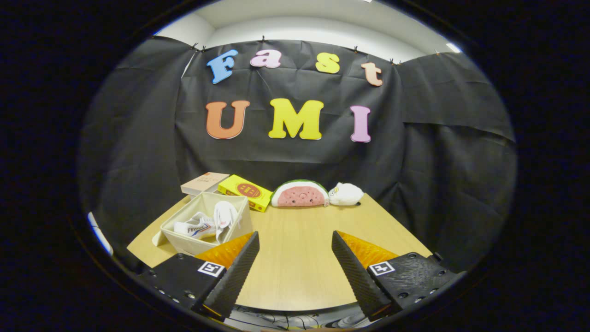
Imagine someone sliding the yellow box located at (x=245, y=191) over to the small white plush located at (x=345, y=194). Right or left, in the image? right
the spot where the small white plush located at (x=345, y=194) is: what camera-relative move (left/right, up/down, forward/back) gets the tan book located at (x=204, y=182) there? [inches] 29.1in right; 2.7in down; 3.3in forward
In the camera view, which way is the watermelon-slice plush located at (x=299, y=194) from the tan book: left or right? right
